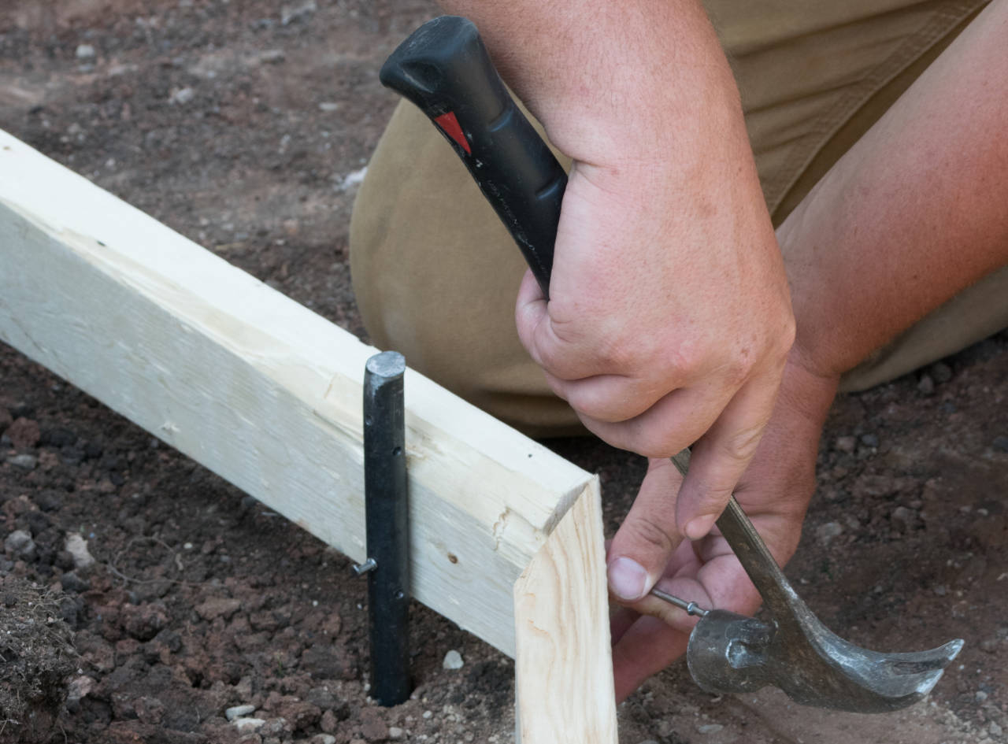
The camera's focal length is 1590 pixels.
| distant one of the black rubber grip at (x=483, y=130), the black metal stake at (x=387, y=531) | black metal stake |
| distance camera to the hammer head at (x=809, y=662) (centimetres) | 77.6 |
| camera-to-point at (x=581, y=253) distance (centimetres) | 69.0 |
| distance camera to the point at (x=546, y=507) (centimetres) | 75.8 |
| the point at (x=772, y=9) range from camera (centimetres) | 104.1 |
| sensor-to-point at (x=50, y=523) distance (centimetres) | 92.5 |
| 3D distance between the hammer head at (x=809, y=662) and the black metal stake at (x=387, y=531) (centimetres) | 22.0 |
